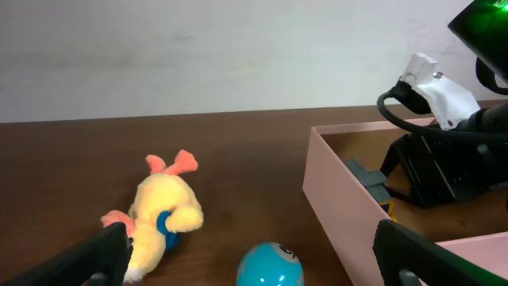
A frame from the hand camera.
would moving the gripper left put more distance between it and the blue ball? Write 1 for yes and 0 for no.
1
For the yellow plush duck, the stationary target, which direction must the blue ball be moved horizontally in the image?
Left.
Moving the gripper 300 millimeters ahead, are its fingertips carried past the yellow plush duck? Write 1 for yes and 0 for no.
1
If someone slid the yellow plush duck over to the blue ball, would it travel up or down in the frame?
Down.
